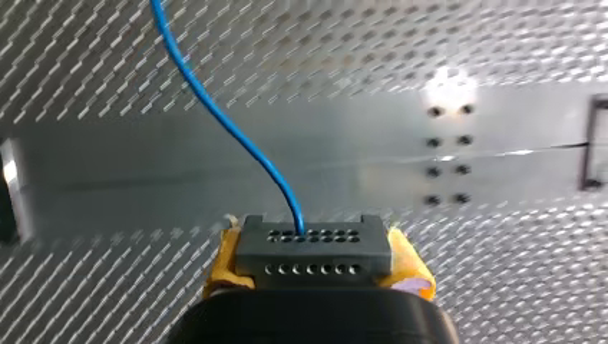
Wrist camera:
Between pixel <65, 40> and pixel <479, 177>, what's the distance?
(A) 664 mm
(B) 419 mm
B
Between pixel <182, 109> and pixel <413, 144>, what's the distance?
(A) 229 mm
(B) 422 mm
A
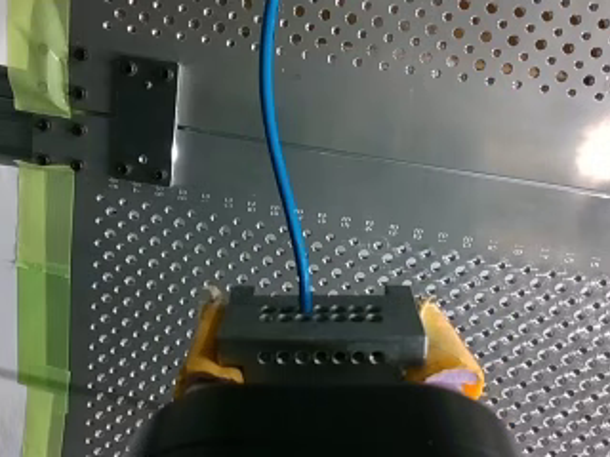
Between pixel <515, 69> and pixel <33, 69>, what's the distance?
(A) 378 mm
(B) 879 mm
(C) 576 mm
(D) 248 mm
A
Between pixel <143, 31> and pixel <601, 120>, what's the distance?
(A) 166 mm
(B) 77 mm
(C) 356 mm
C
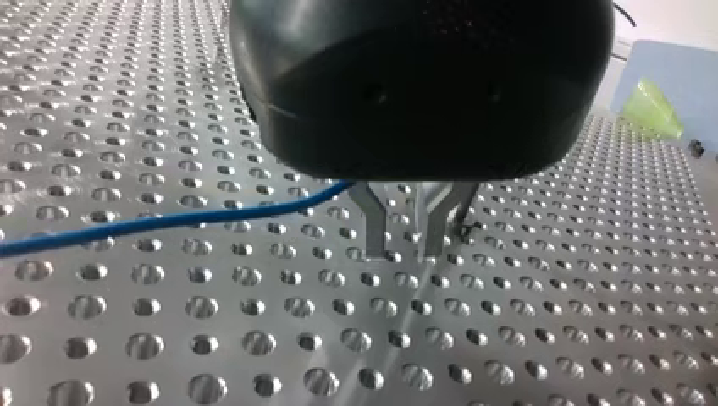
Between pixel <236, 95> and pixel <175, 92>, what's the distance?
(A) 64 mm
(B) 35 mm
B
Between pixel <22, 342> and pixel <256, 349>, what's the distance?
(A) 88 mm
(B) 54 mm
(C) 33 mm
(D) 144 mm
B
